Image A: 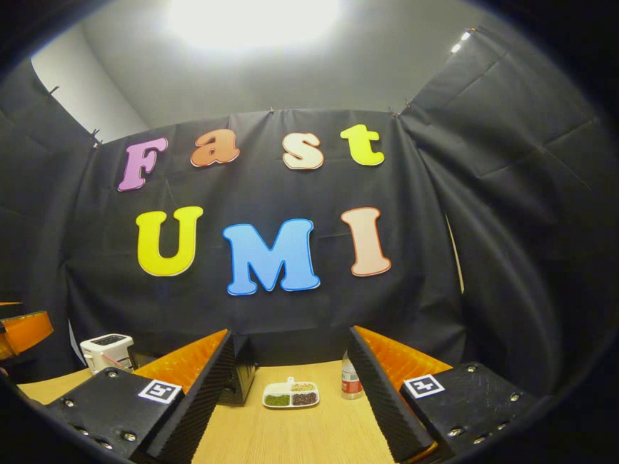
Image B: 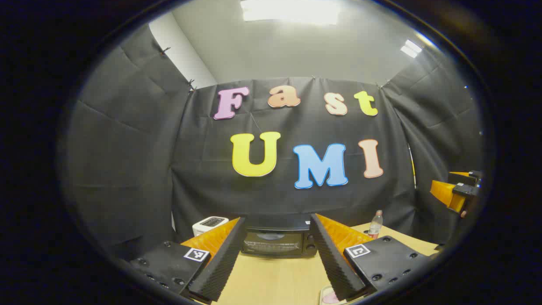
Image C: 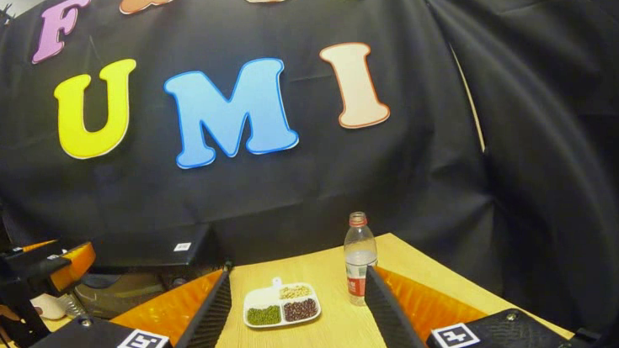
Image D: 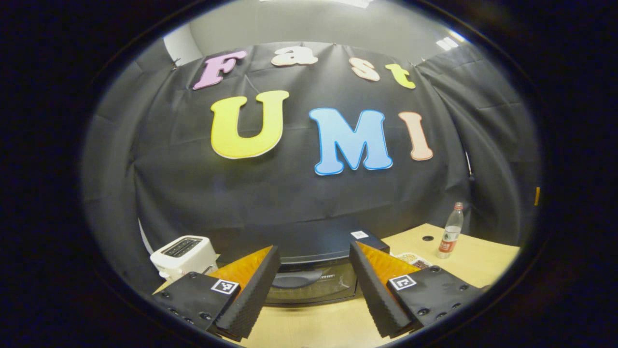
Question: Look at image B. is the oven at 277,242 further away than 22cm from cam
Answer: yes

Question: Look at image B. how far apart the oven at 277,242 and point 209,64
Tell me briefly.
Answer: approx 318.7cm

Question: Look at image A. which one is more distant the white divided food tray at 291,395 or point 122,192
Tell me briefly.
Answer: I'd go with point 122,192.

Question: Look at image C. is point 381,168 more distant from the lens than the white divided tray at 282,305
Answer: yes

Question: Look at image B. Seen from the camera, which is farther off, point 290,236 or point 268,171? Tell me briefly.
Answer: Point 268,171, I'd say.

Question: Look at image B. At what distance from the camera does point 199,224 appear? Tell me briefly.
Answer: Roughly 55.6cm from the viewpoint.

